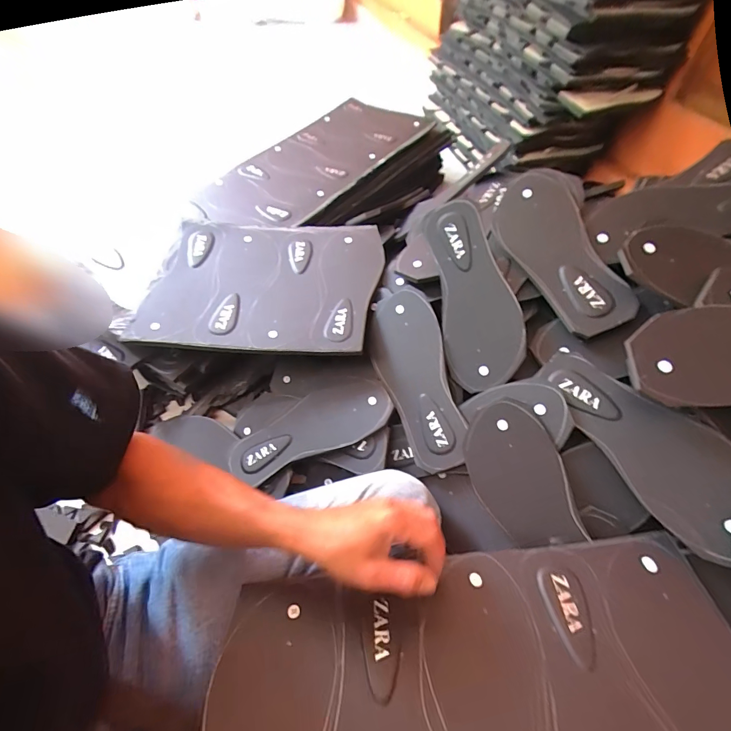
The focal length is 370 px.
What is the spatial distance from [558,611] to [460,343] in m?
0.302

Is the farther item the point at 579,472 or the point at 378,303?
the point at 378,303

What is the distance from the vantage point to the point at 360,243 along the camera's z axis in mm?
605

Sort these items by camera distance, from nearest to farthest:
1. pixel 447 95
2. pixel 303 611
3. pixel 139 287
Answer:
1. pixel 303 611
2. pixel 139 287
3. pixel 447 95

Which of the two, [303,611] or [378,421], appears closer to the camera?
[303,611]

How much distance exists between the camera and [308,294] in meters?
0.549

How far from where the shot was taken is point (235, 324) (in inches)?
21.10

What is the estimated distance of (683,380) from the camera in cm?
36.3

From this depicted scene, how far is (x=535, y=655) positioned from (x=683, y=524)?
0.202 metres

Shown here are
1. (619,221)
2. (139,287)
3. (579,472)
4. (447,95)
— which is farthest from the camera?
(447,95)

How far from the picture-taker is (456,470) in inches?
18.69

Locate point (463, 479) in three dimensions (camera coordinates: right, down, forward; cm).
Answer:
(12.5, 14.5, 47.1)

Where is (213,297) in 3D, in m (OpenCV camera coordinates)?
(-0.231, -0.104, 0.565)

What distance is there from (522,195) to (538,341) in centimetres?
20.6

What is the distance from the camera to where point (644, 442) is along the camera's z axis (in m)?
0.396

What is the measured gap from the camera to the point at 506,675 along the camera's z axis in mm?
308

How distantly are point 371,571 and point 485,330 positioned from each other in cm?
31.4

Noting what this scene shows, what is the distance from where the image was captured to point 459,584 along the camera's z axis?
14.23 inches

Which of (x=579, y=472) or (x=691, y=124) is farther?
(x=691, y=124)

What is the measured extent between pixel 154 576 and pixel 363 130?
904 mm

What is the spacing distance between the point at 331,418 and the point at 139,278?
1.570ft

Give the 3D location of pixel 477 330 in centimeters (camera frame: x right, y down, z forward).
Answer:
(14.5, -4.6, 48.3)

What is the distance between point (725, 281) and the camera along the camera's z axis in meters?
0.393
